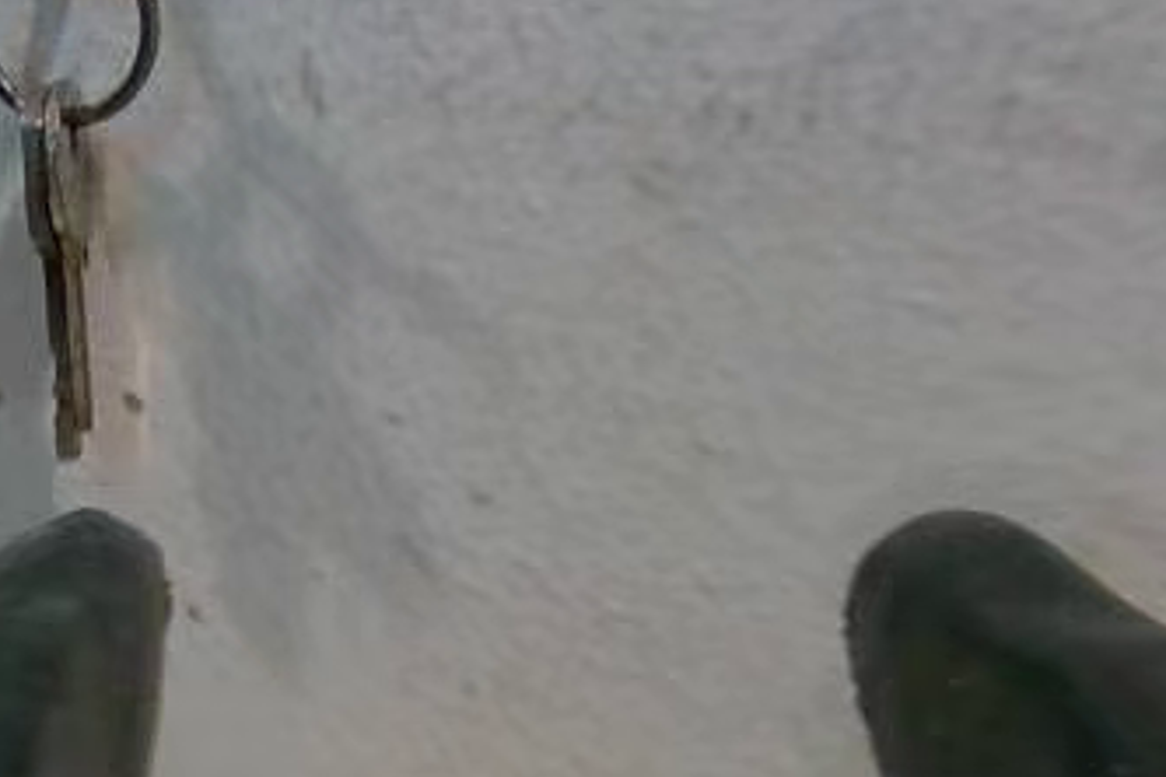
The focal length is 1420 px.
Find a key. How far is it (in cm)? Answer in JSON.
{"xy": [57, 180], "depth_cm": 21.4}
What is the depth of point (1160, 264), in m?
0.165
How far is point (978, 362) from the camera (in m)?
0.176
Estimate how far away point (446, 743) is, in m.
0.222
